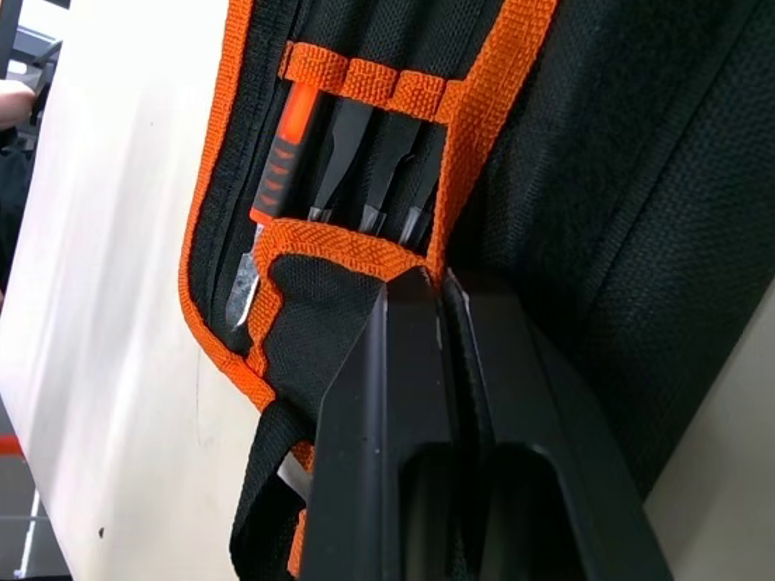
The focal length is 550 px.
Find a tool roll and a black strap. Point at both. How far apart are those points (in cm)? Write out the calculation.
Tool roll: pixel (566, 103), depth: about 8.5 cm
Black strap: pixel (250, 549), depth: about 14.3 cm
Gap across the image: about 12.1 cm
Depth gap = 14.3 - 8.5 = 5.8 cm
Total distance = sqrt(gap across the image^2 + depth gap^2) = sqrt(12.1^2 + 5.8^2) = 13.4 cm
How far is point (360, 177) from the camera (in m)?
0.13
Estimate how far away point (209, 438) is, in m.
0.18
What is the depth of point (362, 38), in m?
0.13
